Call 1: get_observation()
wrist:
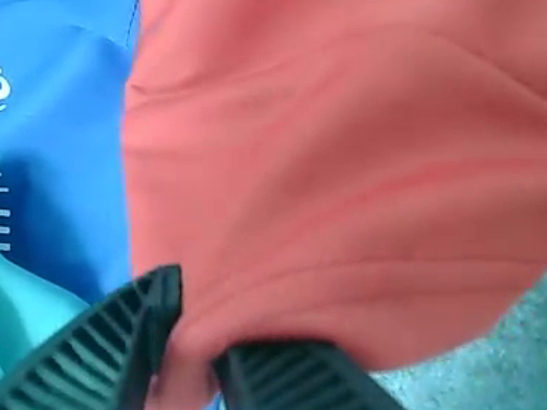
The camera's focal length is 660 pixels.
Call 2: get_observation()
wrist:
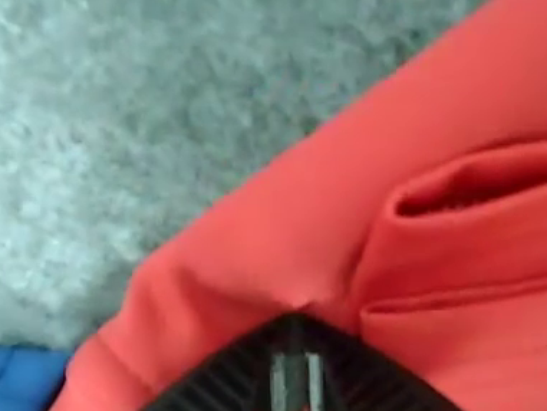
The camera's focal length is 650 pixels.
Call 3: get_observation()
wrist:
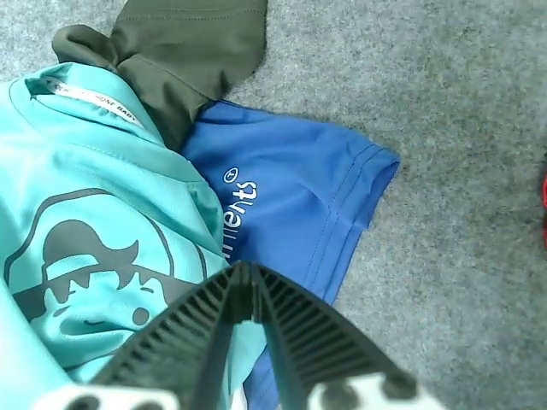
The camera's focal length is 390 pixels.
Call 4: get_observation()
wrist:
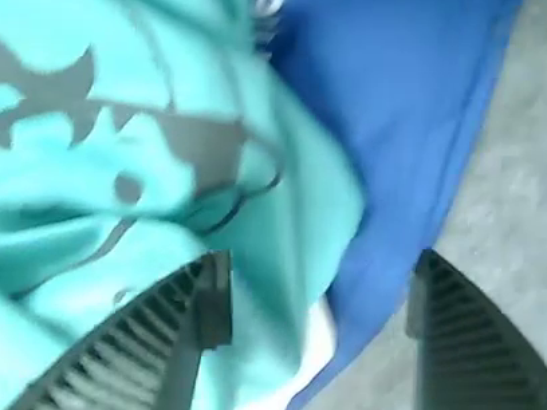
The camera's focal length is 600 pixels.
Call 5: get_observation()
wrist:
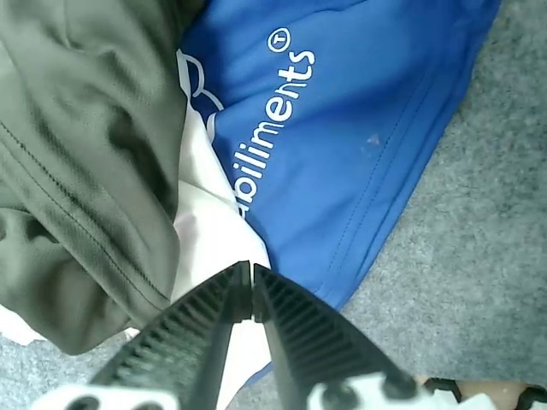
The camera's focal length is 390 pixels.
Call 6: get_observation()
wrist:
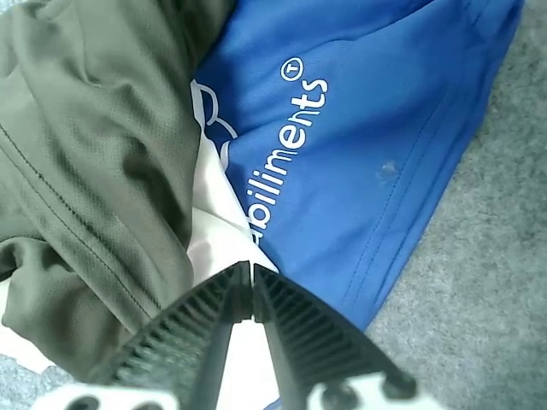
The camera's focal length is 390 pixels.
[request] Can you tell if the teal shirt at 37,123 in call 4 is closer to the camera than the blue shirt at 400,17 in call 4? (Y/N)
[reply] Y
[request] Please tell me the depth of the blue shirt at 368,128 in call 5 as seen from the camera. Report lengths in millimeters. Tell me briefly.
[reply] Looks like 204 millimeters.
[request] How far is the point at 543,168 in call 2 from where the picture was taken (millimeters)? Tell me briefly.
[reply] Approximately 97 millimeters.
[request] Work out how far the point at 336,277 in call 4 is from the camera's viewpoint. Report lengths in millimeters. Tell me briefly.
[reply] Approximately 243 millimeters.
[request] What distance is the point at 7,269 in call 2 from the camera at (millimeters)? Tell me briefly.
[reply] Close to 118 millimeters.
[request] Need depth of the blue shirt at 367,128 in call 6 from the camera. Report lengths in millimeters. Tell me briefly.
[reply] About 197 millimeters from the camera.
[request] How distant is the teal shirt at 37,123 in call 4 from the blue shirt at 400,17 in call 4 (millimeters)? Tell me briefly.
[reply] About 125 millimeters apart.
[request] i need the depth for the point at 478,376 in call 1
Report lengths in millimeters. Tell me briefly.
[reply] Estimated at 210 millimeters.
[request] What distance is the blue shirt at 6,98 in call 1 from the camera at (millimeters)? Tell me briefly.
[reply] Roughly 208 millimeters.
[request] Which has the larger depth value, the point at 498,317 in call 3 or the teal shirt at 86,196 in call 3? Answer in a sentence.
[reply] It would be the point at 498,317 in call 3.
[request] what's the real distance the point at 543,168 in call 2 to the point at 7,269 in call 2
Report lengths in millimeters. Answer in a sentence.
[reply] My estimate is 92 millimeters.
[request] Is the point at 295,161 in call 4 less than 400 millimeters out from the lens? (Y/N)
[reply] Y
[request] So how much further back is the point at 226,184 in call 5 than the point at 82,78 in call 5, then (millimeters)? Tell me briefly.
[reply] by 58 millimeters
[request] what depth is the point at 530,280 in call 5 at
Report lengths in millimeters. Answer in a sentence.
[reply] The camera is 214 millimeters from the point at 530,280 in call 5.
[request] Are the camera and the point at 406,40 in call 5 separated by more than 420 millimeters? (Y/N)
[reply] N
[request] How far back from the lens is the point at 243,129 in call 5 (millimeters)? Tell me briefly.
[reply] 210 millimeters, roughly.
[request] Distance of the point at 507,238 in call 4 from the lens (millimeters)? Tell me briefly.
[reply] Depth: 232 millimeters.
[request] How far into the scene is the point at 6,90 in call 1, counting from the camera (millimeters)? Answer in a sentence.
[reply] That's 208 millimeters.
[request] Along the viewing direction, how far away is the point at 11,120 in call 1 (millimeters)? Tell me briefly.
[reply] Roughly 207 millimeters.
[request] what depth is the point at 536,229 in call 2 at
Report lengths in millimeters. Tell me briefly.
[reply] About 101 millimeters from the camera.
